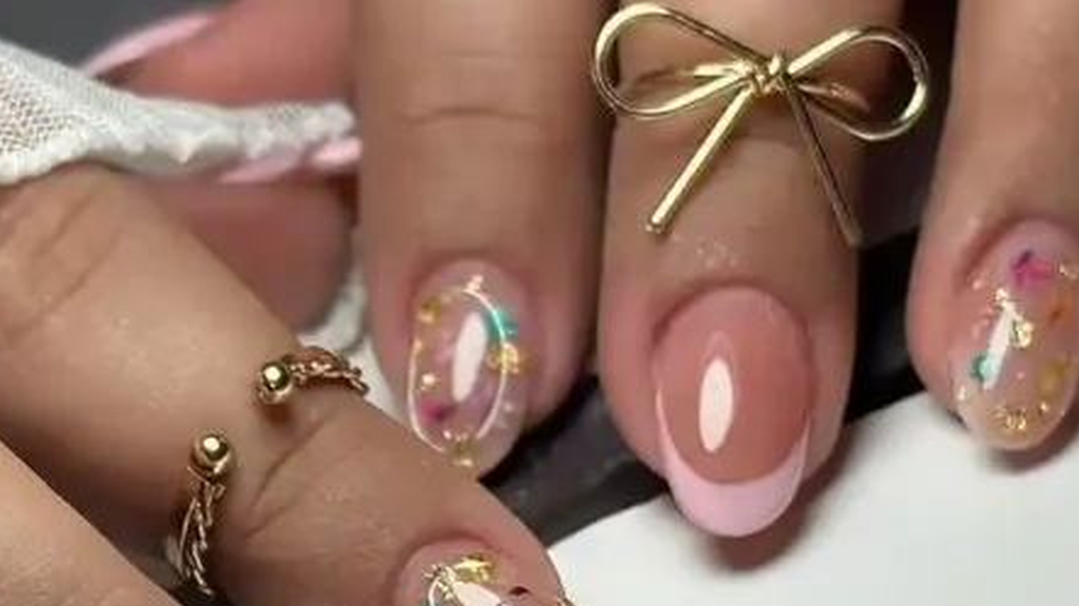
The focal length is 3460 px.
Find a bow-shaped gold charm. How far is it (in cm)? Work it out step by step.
Pixel: (756, 88)
Edges: (593, 81), (924, 110)
Span in the image = sqrt((924 - 593)^2 + (110 - 81)^2) = 332 px
Real span: about 2.0 cm
Depth = focal length * real span / span in the image = 3460 * 2.0 / 332 = 20.8 cm
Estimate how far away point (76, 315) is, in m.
0.207
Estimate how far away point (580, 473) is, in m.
0.214
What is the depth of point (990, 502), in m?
0.202
